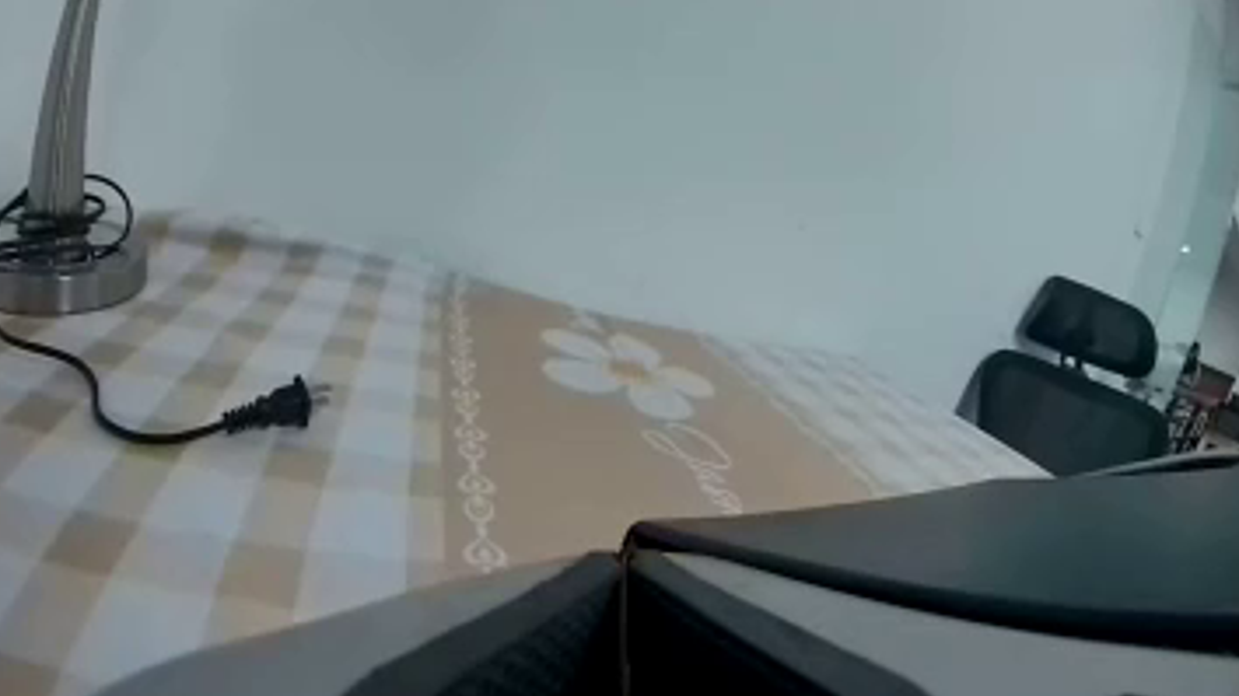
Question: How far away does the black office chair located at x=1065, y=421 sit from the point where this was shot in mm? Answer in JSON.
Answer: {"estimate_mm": 961}

